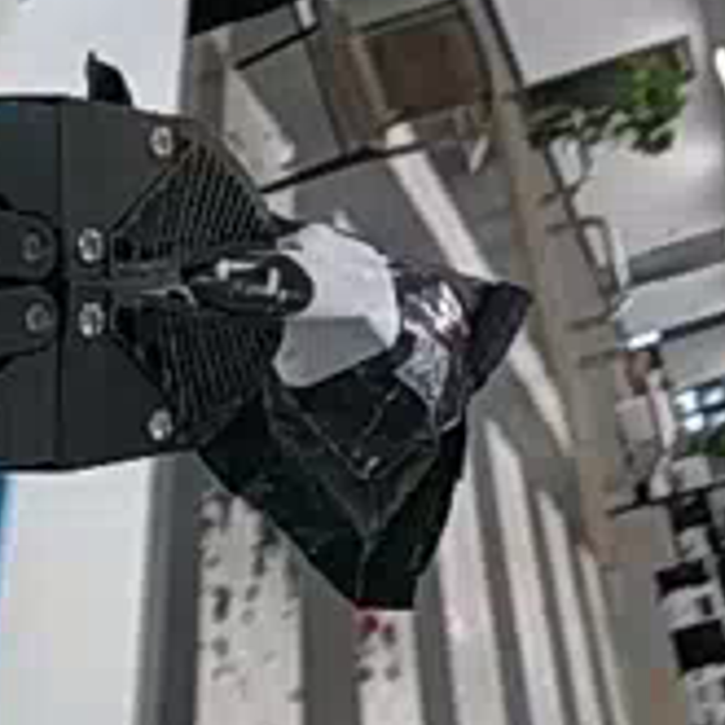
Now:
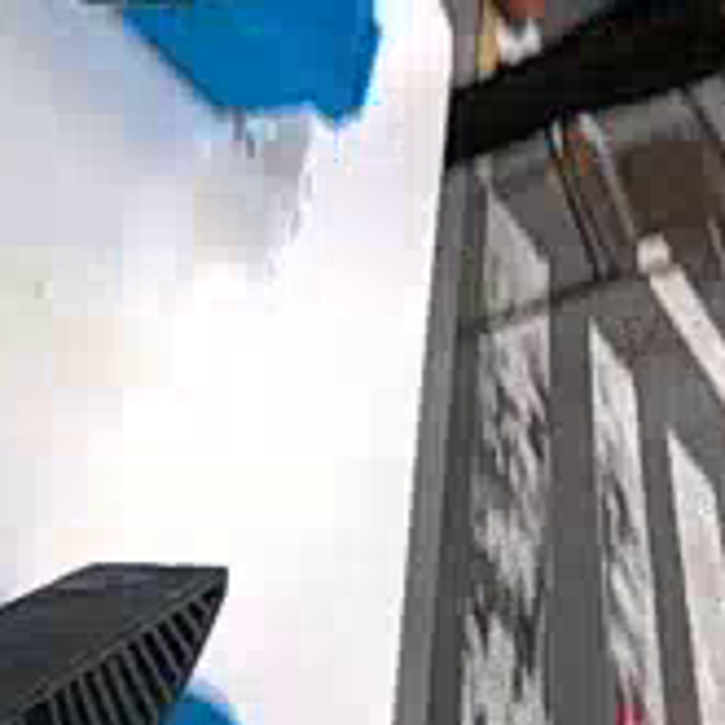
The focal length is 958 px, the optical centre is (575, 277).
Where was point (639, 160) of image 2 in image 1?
[389, 45]
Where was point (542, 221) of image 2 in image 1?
[286, 99]
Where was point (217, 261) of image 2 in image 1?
out of view
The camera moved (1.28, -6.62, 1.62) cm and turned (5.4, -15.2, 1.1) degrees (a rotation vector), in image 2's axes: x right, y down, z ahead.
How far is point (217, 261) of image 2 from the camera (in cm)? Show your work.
Same point in image 1: out of view, so can't triangulate
Depth by eye ≈ 49.2 cm
